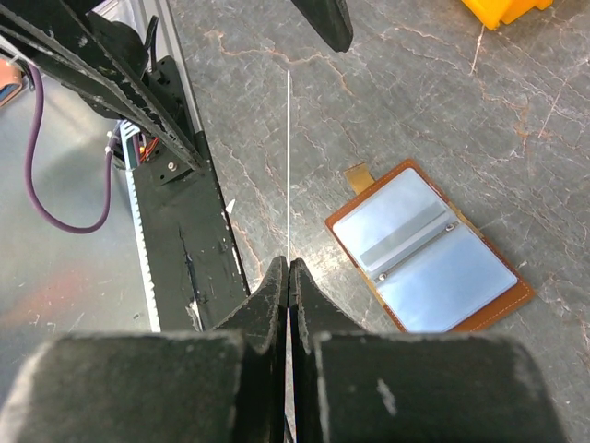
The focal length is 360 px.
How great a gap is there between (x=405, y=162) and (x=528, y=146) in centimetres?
10.4

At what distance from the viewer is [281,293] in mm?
102

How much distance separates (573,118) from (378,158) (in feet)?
0.55

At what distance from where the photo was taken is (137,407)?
0.03 m

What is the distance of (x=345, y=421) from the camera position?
0.096 ft

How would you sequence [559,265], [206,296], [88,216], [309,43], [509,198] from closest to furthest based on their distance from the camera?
[559,265], [509,198], [206,296], [309,43], [88,216]

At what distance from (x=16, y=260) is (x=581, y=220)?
698 mm

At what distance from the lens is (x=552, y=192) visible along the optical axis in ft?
0.97

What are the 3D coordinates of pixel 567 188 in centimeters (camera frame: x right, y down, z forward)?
(22.5, -2.8, 29.3)

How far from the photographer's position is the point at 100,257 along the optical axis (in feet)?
1.55

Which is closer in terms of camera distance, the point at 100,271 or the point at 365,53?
the point at 365,53

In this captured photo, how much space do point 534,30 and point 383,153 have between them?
0.18m

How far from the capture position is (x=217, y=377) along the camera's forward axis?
0.03m

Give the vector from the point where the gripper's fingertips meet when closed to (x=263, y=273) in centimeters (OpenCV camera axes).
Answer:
(-3.0, 3.6, 22.9)

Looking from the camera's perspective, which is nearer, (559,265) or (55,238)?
(559,265)

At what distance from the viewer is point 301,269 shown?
12.8 cm

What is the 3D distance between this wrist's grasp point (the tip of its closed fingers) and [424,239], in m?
0.20

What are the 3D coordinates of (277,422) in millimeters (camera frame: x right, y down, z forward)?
(-3, 38, 69)

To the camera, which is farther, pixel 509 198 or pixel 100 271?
pixel 100 271

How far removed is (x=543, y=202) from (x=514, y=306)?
9.1 centimetres

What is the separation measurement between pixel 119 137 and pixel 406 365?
1.901ft

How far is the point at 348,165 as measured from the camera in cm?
37.5

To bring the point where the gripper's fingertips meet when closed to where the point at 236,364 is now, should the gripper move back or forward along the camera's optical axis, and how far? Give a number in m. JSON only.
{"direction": "back", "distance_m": 0.115}

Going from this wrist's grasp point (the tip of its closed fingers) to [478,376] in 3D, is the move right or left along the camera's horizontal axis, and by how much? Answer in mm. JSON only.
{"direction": "right", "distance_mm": 18}

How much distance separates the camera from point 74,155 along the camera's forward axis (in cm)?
55.1

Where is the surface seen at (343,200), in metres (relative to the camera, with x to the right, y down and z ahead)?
(0.050, -0.022, 0.366)

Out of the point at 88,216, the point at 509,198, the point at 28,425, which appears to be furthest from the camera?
the point at 88,216
